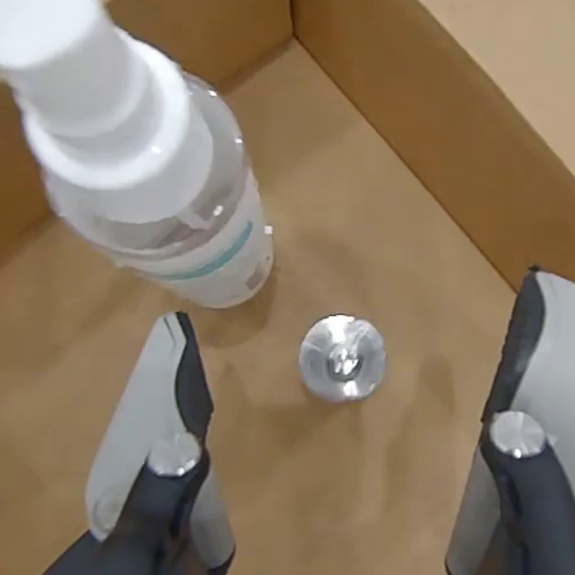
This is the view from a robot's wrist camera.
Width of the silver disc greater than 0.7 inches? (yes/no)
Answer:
Yes.
